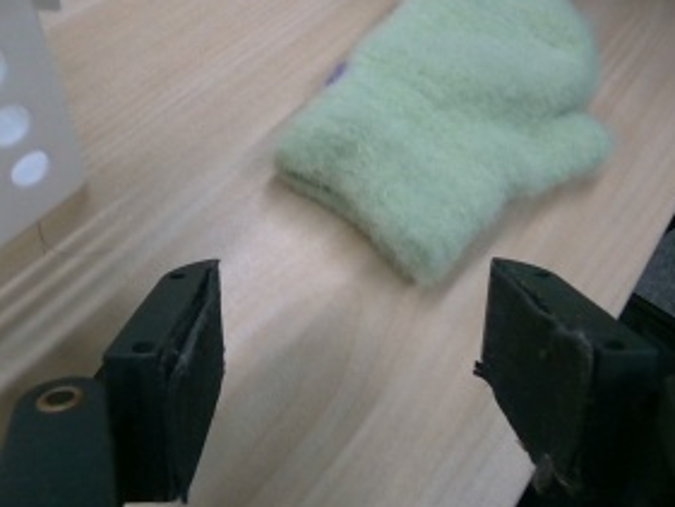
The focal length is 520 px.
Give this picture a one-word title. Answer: Mitten
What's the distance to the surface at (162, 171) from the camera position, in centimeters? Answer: It's 14.6cm away.
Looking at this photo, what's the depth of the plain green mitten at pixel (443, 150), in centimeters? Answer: About 15.1cm.
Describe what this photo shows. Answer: A fuzzy, light green mitten lies on a pale wood-grain surface. Two dark gripper jaws reach in from the bottom corners, and part of a light grey object with white dots shows at the upper left.
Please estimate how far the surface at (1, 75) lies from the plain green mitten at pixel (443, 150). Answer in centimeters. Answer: Straight line: 10.8cm.
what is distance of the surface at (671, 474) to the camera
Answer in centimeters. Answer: 6.4cm from the camera.
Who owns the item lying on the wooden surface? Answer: Can't tell from the photo.
